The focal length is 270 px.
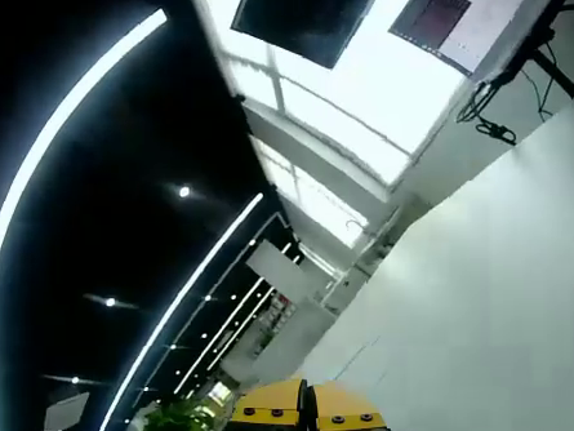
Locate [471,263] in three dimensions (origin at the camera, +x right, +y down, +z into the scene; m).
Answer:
(0.235, 0.056, 0.289)

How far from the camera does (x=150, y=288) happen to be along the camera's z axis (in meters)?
3.471

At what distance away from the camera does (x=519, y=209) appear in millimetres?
249

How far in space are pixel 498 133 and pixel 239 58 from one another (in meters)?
1.972

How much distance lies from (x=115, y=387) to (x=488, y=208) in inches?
208.48

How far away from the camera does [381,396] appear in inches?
9.60

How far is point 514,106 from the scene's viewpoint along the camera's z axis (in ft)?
2.504

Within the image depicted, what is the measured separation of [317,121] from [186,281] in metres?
2.913

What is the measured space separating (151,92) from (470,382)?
266.6 cm

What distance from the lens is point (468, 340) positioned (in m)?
0.183

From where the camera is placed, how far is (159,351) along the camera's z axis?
4205 millimetres

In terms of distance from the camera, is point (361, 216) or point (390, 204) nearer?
point (390, 204)

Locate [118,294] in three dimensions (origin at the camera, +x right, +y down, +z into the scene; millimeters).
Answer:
(-2238, 932, 2966)

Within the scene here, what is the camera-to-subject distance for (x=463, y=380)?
0.149 metres

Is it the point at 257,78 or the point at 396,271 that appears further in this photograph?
the point at 257,78

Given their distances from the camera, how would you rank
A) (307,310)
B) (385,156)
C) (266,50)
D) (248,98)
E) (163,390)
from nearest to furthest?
(307,310) → (266,50) → (385,156) → (248,98) → (163,390)

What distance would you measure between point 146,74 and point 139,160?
0.865 meters

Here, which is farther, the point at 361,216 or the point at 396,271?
the point at 361,216

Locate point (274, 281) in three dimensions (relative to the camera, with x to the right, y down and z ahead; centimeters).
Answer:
(-26.8, 132.1, 536.8)

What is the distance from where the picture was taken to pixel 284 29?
0.581 m

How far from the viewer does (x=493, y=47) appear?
0.375 meters

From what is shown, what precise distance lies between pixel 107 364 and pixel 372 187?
14.632 ft

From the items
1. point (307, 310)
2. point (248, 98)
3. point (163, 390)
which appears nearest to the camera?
point (307, 310)
